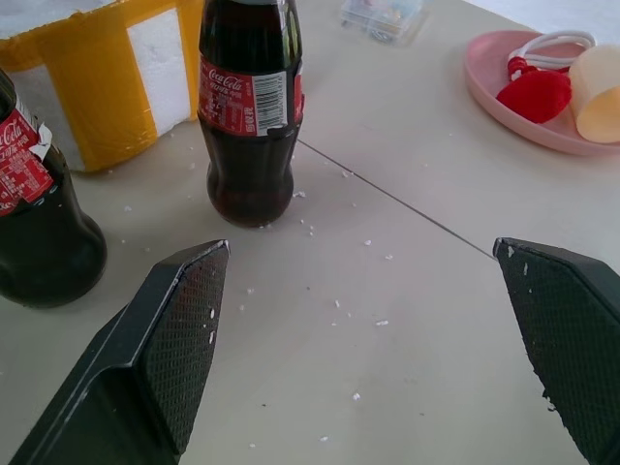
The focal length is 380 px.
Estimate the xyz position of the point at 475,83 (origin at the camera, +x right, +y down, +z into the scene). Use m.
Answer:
(0.174, -0.154, 0.392)

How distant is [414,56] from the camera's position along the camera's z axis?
0.447m

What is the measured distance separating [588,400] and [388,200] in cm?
24.1

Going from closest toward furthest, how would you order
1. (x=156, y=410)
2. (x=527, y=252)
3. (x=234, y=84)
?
(x=156, y=410), (x=527, y=252), (x=234, y=84)

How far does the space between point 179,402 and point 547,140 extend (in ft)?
1.276

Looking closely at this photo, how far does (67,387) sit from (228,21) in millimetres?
158

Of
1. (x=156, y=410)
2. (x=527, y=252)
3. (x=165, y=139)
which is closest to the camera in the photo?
(x=156, y=410)

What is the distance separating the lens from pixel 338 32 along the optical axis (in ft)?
1.477

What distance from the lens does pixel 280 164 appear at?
226 mm

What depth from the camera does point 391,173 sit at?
31.9 centimetres

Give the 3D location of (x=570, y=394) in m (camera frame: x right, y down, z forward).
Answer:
(0.050, 0.031, 0.071)

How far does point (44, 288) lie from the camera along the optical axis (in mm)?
197

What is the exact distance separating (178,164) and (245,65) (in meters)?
0.140

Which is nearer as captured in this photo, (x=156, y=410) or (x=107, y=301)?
(x=156, y=410)

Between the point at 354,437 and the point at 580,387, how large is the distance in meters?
0.148

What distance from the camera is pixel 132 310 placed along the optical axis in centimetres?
6.5

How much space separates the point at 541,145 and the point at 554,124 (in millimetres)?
26

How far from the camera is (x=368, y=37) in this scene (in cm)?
45.5

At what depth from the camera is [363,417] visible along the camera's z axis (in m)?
0.199

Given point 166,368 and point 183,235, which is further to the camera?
point 183,235

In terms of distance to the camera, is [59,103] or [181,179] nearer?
[59,103]

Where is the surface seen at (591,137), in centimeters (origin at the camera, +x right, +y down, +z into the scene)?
(26.6, -8.9, 35.3)

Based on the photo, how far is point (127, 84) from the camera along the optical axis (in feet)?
0.769
